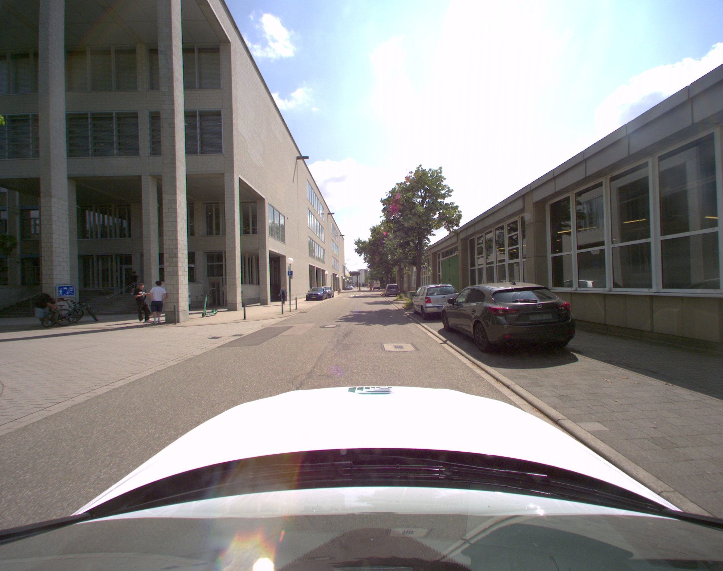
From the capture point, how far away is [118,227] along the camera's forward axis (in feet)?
77.5

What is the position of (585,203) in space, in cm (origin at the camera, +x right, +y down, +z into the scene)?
(801, -288, 989)

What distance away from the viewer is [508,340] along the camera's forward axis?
5.27 metres

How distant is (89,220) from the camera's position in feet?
77.1

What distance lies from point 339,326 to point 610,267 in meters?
9.06

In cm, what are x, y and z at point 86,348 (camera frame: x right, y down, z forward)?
(-770, 174, 745)

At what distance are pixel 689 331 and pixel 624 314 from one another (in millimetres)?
1369

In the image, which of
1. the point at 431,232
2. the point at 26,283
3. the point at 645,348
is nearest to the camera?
the point at 645,348

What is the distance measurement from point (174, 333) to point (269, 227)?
50.8 ft

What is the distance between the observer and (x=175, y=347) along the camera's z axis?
758 centimetres

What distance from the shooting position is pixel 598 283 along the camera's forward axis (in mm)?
8662

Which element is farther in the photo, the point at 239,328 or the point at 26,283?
the point at 26,283

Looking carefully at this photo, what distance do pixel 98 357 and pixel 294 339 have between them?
457 centimetres

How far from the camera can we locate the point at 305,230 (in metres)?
37.7

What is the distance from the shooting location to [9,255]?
77.8 feet

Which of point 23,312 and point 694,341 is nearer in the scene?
point 694,341

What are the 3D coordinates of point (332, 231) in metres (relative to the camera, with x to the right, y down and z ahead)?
(-8.59, -13.01, 68.52)

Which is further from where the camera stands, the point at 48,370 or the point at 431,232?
the point at 431,232

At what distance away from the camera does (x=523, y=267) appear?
11.4 metres

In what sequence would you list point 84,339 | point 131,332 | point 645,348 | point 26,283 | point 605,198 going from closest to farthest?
point 645,348 < point 605,198 < point 84,339 < point 131,332 < point 26,283

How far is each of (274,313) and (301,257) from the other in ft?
66.7

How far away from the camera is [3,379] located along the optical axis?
4899 millimetres

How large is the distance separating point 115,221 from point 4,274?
7539mm
